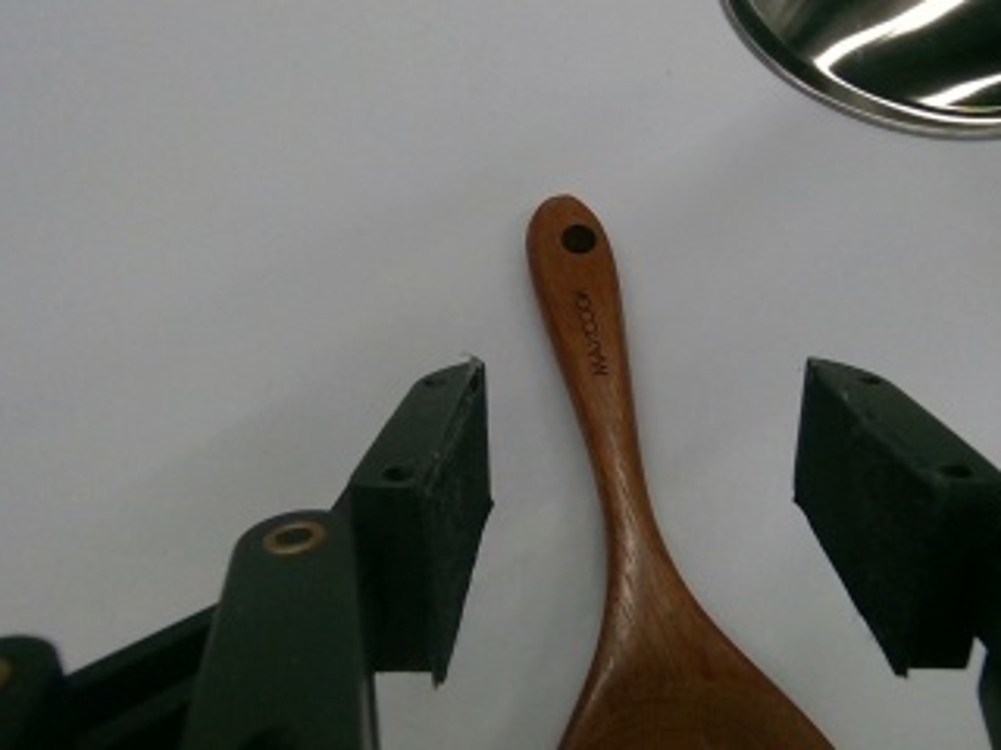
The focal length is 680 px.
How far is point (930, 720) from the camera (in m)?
0.15
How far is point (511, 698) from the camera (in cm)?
14.8
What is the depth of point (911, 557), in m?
0.07
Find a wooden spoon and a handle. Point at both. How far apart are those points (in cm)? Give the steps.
Wooden spoon: at (680, 695), depth ≈ 13.9 cm
Handle: at (574, 267), depth ≈ 18.1 cm
Offset in the image plane ≈ 9.7 cm
Depth offset = 18.1 − 13.9 = 4.2 cm
Straight-line distance = √(offset in the image plane² + depth offset²) = √(9.7² + 4.2²) = 10.6 cm
